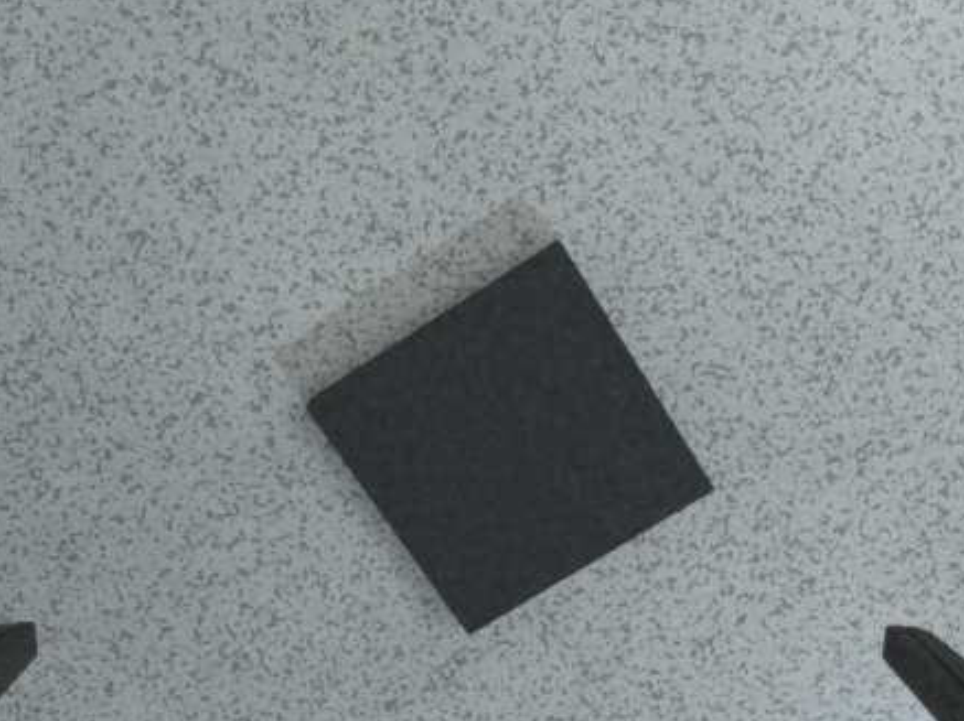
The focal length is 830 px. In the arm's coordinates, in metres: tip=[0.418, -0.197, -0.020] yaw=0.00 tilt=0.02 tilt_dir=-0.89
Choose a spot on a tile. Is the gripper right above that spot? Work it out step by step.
Tile: at (510, 439)
Going straight down, the gripper lands at: (458, 434)
Gap right in the image ≈ 0.011 m
Gap up in the image ≈ -0.001 m
Image right, in the arm's axes = (cos(yaw), sin(yaw)) = (cos(0.00), sin(0.00)) = (1.000, 0.000)
Image up, in the arm's axes = (-sin(yaw), cos(yaw)) = (0.000, 1.000)
Move = gap right × image right + gap up × image up = 0.011 × (1.000, 0.000) + (-0.001) × (0.000, 1.000) = (0.011, -0.001) m
Goal = tip + move = (0.418, -0.197) + (0.011, -0.001) = (0.429, -0.198) m
Distance to move = √(0.011² + (-0.001)²) = 0.011 m
Lined up (within 0.02 m)? 0.011 < 0.02, so yes
